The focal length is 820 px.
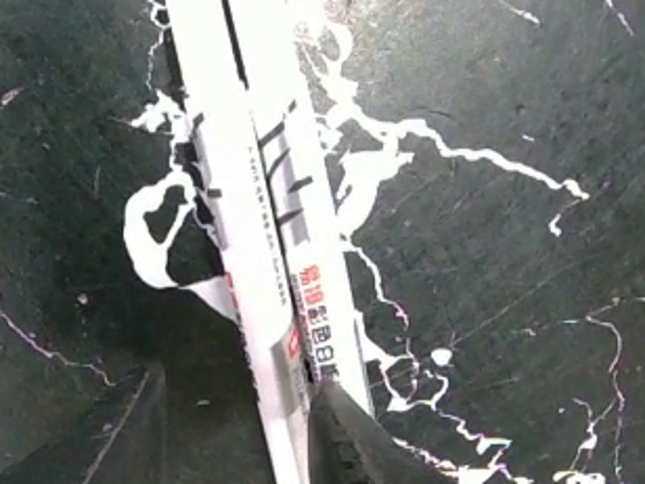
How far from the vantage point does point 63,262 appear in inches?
5.55

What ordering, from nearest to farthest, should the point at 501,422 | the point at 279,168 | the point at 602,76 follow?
the point at 279,168 < the point at 602,76 < the point at 501,422

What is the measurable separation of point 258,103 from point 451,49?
3.7cm

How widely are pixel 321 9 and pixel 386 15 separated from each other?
11 millimetres

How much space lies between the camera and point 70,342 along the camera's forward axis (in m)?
0.148

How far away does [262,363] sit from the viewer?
0.501 feet

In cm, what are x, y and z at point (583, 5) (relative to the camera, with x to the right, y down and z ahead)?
(4.6, -4.2, 15.2)

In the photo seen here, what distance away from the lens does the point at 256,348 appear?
151mm

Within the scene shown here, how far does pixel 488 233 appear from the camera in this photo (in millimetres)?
166

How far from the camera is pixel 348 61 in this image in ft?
0.467

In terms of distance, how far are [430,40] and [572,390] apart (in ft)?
0.297

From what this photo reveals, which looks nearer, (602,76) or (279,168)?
(279,168)

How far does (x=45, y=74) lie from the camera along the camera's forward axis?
0.419 feet

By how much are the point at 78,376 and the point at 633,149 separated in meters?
0.116

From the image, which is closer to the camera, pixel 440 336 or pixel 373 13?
pixel 373 13

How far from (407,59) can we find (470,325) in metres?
0.059

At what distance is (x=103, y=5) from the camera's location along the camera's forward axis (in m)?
0.126

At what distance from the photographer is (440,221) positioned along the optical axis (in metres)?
0.161

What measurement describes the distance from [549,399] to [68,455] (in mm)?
124

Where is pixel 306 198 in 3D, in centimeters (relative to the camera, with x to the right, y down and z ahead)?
(-0.3, -0.7, 14.0)

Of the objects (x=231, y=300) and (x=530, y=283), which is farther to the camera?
(x=530, y=283)

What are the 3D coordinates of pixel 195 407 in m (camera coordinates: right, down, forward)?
(-0.025, 0.033, 0.162)

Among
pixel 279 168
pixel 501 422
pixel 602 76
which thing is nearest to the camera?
pixel 279 168
